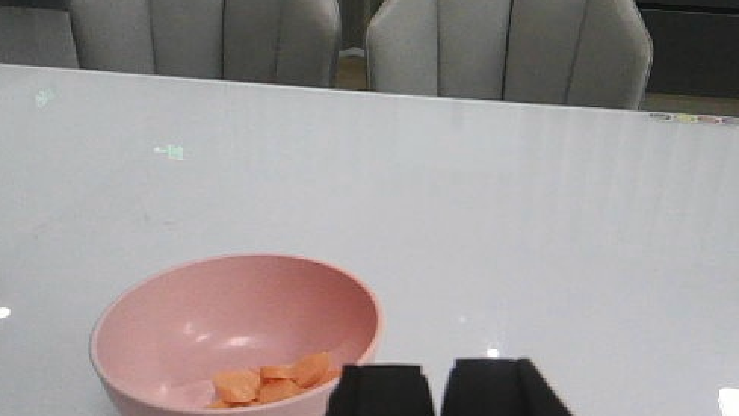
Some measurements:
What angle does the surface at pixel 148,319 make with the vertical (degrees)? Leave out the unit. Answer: 16
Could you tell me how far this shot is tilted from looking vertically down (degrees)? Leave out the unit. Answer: 65
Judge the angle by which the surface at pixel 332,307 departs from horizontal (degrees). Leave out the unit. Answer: 72
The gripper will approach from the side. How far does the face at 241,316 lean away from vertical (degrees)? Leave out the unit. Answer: 25
